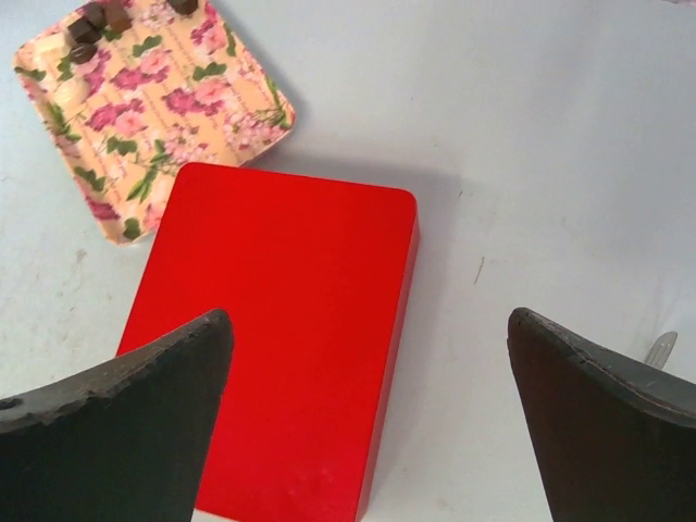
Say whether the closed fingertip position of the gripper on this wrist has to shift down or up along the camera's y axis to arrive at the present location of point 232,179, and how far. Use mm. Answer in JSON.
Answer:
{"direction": "up", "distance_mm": 81}

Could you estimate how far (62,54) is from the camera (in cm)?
52.1

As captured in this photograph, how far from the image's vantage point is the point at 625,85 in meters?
0.41

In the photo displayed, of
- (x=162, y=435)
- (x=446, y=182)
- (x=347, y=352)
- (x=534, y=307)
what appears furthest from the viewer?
(x=446, y=182)

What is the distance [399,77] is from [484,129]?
0.324 feet

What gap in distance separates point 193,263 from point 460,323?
0.696ft

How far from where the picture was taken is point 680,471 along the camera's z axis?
0.06 meters

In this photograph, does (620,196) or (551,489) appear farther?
(620,196)

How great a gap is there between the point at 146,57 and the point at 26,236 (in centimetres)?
22.0

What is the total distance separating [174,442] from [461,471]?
0.953 ft

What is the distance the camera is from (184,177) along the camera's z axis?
0.38 metres

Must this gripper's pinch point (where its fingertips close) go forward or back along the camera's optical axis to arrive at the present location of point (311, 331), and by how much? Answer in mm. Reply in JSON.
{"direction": "forward", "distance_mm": 172}

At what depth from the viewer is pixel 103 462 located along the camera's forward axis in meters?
0.08

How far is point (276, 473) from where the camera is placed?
0.30m

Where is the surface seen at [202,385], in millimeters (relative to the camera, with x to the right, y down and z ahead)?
(-39, 33, 127)

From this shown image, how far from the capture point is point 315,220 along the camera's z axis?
0.35 metres

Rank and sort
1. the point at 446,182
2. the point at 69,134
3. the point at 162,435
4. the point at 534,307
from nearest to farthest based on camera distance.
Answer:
the point at 162,435 → the point at 534,307 → the point at 446,182 → the point at 69,134

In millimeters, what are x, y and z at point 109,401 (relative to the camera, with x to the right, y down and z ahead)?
(-42, 25, 84)

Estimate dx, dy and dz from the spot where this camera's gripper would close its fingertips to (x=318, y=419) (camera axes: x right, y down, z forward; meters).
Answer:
(-0.025, 0.084, 0.155)

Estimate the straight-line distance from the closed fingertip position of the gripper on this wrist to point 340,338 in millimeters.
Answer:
172

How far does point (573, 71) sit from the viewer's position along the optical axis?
0.42 meters

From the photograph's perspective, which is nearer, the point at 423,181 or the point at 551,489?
the point at 551,489

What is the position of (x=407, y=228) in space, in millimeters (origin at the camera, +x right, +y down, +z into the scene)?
(42, -23, 331)

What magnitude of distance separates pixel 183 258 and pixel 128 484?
0.28m

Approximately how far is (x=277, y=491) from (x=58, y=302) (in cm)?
28.8

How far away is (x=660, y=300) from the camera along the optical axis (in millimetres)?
353

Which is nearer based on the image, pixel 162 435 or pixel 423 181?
pixel 162 435
